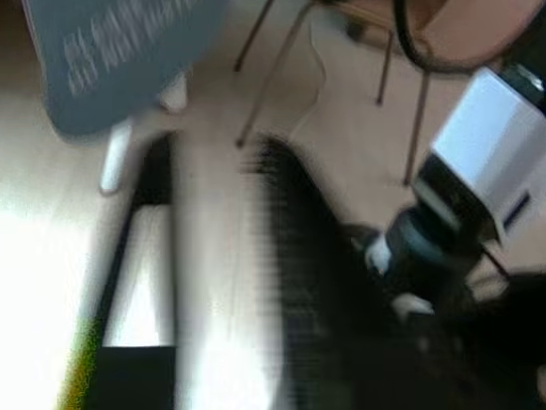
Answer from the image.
- What's the difference between how far the point at 492,9 is and how far the point at 16,249 is from the camera, in mm?
- It's 1097 mm deeper.
- Give the 3D distance separating the point at 492,9 and the point at 538,121. (in mm)
- I'd say 1989 mm.
- distance camera the point at 538,121
(in mm)
- I'd say 493 mm.
